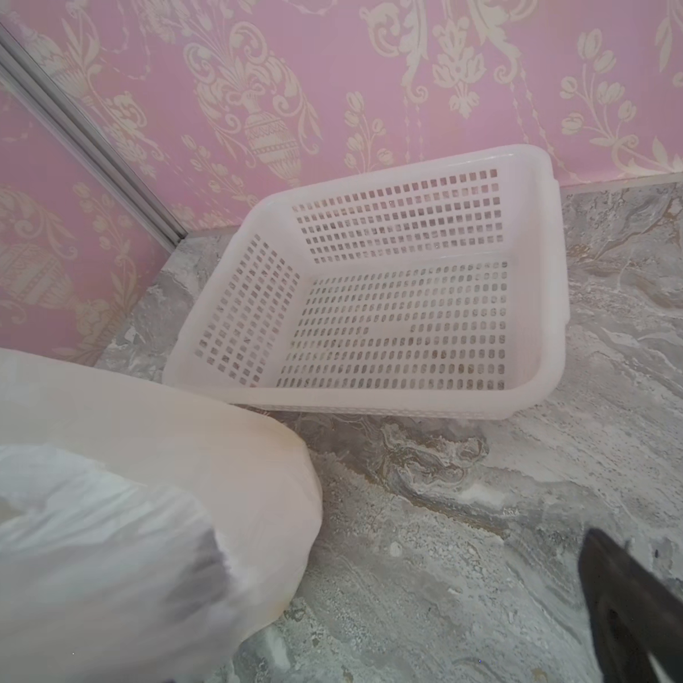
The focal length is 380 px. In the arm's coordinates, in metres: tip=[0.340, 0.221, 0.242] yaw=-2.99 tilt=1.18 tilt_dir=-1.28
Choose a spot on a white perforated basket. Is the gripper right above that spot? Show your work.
White perforated basket: pixel (545, 266)
Going straight down, the gripper lands at: (501, 625)
Error right in the picture ≈ 0.079 m
Error up in the picture ≈ 0.194 m
Picture right, in the arm's axes = (cos(yaw), sin(yaw)) = (cos(-2.99), sin(-2.99)) = (-0.989, -0.151)
Picture up, in the arm's axes = (-sin(yaw), cos(yaw)) = (0.151, -0.989)
Move = error right × picture right + error up × picture up = 0.079 × (-0.989, -0.151) + 0.194 × (0.151, -0.989) = (-0.049, -0.204) m
Target = tip + move = (0.340, 0.221) + (-0.049, -0.204) = (0.291, 0.017) m
Distance to move = √((-0.049)² + (-0.204)²) = 0.210 m
Lined up (within 0.02 m)? 0.210 ≥ 0.02, so no
